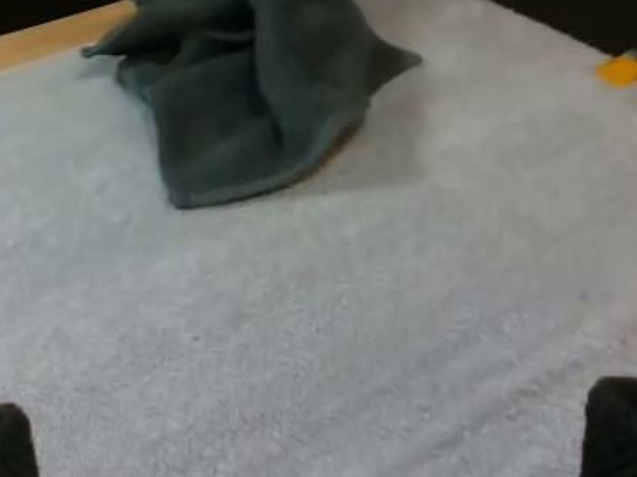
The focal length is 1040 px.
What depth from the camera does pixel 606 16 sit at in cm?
87.6

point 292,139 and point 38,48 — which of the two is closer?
point 292,139

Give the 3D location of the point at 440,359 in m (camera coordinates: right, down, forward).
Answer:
(0.059, 0.059, 0.515)

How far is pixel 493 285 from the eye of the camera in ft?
1.843

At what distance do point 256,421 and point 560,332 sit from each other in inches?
6.44

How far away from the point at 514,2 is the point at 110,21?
1.096ft

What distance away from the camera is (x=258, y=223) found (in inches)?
23.48

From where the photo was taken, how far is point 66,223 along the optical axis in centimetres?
59.1

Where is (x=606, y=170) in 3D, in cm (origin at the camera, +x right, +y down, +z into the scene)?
(17.7, -4.2, 65.5)

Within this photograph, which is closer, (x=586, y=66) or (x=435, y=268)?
(x=435, y=268)

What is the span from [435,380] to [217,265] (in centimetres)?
13.8

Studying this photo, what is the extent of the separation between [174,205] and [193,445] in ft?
0.594

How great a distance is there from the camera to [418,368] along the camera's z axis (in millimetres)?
510

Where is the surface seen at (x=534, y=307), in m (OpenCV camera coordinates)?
(0.111, 0.036, 0.549)

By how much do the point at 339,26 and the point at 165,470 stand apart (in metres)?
0.348

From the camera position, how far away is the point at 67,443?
1.526 ft

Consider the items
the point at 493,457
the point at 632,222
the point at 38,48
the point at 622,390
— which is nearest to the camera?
the point at 622,390

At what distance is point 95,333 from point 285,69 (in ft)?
0.705

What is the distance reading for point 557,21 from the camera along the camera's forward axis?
85.5 cm

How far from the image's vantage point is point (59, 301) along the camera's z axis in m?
0.540

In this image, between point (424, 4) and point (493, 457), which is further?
point (424, 4)

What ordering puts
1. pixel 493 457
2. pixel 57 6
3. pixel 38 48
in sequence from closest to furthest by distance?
pixel 493 457
pixel 38 48
pixel 57 6

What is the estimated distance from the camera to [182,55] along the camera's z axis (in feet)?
2.250
